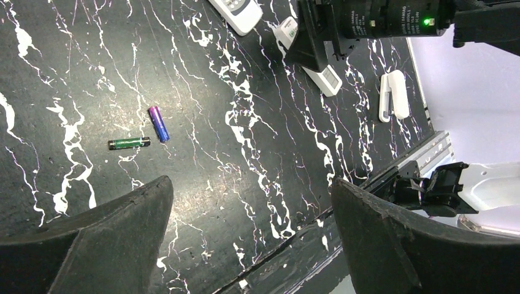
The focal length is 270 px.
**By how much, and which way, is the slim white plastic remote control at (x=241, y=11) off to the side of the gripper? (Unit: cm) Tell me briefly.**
About 1.8 cm left, I think.

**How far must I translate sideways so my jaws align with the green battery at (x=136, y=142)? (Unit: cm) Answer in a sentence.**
That's 13.2 cm left.

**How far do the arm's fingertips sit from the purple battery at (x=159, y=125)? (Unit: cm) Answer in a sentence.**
The fingertips are 20.2 cm from the purple battery at (x=159, y=125).

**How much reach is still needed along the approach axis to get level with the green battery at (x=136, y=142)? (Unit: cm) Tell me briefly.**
11.5 cm.

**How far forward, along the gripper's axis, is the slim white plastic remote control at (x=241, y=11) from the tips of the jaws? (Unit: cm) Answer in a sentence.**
I'd say 30.6 cm.

